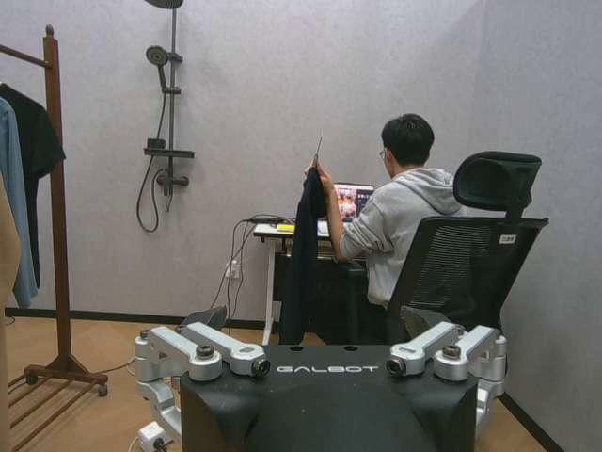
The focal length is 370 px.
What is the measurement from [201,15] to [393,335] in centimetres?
203.4

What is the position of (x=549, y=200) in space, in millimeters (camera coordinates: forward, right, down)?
(1537, 1057, -122)

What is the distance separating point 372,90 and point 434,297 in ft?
4.80

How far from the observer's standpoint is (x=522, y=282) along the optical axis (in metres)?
1.69

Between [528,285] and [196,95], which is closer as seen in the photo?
[528,285]

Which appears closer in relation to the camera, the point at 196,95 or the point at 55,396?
the point at 55,396

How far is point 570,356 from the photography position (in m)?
1.40

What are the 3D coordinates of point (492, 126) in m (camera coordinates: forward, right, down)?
(2.003, 1.064, -0.559)

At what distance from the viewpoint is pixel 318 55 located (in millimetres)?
2177

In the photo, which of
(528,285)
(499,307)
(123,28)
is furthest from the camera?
(123,28)

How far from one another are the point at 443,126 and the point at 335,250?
1.33 meters

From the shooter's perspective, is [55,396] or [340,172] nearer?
[55,396]

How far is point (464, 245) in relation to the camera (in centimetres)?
108.9

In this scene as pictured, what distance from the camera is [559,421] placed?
144.4 centimetres

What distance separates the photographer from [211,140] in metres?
2.24

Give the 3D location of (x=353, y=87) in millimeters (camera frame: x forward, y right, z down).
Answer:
(2209, 335, -851)

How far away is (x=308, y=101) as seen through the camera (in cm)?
221.7

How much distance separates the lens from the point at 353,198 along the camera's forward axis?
212.7 centimetres

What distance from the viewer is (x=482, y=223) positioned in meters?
1.02

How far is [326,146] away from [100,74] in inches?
55.60

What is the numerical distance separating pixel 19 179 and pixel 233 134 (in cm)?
131.8

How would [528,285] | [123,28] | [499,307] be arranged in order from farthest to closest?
[123,28] → [528,285] → [499,307]

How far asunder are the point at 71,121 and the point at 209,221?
1021mm
